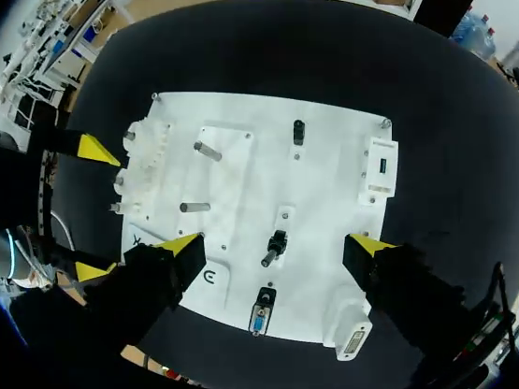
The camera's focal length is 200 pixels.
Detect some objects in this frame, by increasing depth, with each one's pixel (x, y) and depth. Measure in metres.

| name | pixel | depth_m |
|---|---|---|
| metal peg | [186, 208] | 0.139 |
| metal peg | [199, 146] | 0.146 |
| white task board | [273, 186] | 0.180 |

